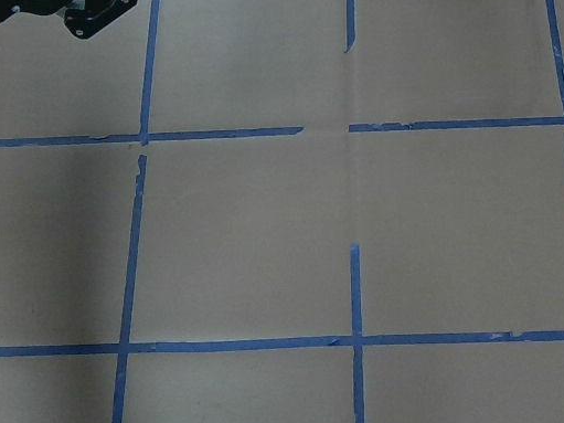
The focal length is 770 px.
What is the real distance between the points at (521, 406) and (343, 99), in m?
0.382
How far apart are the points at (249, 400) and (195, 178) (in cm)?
24.9
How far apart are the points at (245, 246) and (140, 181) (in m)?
0.145
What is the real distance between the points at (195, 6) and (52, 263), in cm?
35.3
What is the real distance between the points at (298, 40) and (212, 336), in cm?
36.4
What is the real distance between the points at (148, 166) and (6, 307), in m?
0.210
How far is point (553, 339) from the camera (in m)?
0.774
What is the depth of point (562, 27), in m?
0.924
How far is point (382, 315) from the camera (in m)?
0.795
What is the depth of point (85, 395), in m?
0.776
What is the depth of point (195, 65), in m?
0.935
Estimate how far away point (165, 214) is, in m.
0.856
